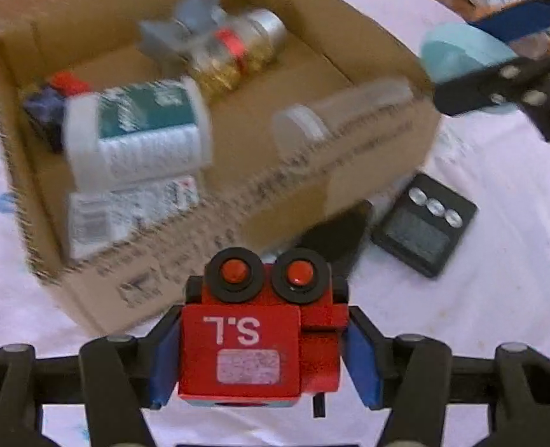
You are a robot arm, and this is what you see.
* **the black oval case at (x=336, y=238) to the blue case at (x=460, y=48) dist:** 13.1 cm
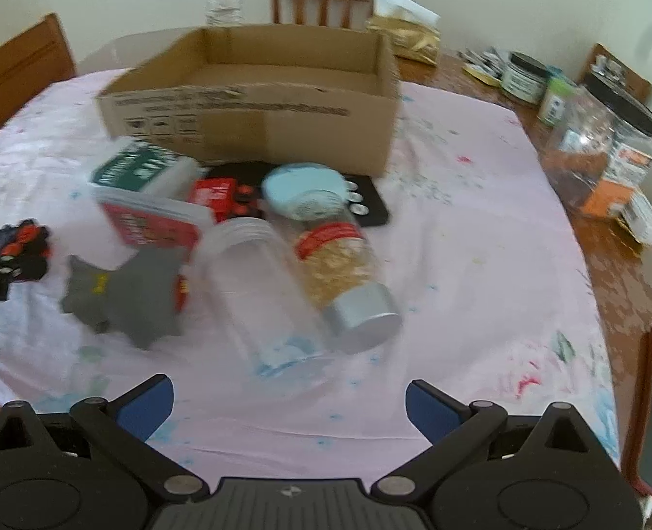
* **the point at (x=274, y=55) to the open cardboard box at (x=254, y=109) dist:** 24.6 cm
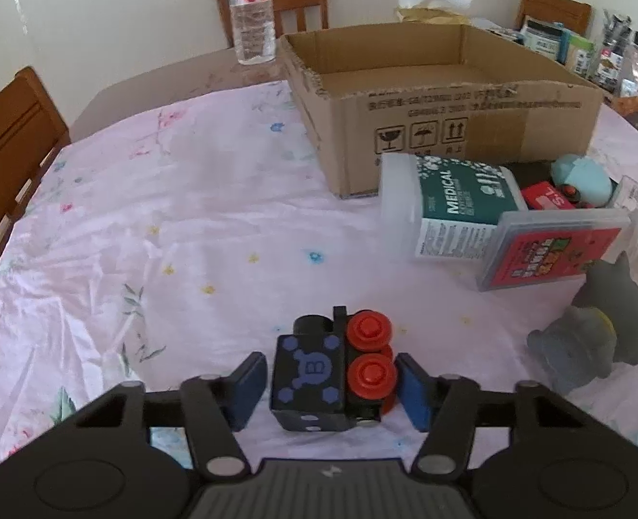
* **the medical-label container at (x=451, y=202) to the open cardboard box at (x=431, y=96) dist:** 7.5 cm
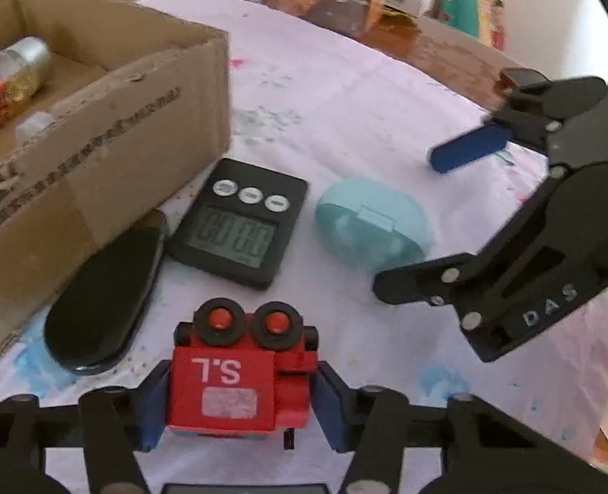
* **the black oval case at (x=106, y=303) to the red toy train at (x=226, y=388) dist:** 7.0 cm
